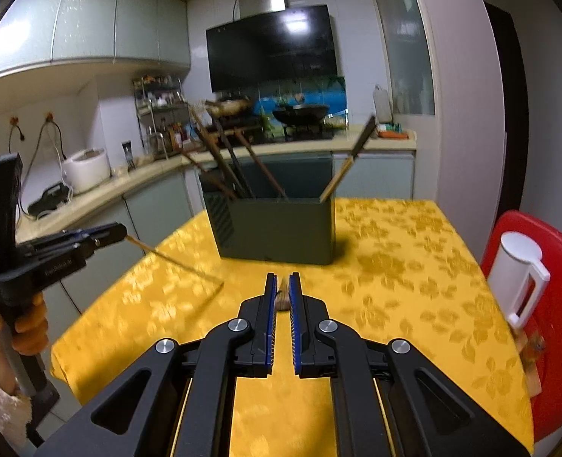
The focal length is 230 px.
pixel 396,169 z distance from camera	94 cm
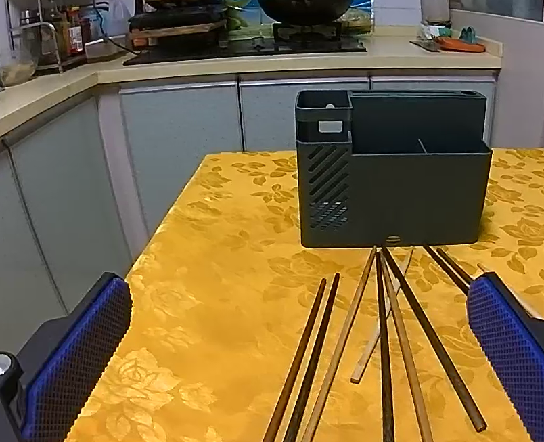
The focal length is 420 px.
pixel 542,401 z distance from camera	7 cm
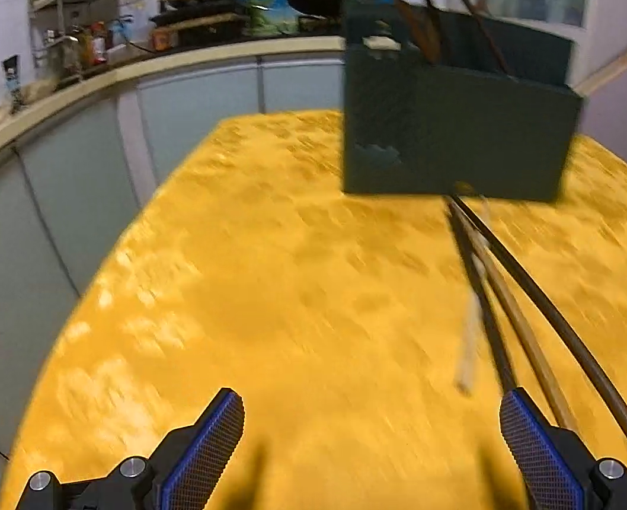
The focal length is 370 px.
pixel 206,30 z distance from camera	98 cm
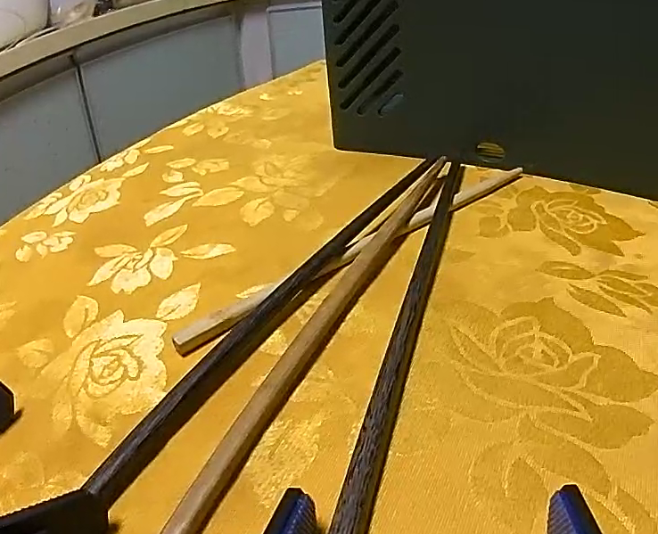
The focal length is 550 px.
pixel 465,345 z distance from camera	17 cm
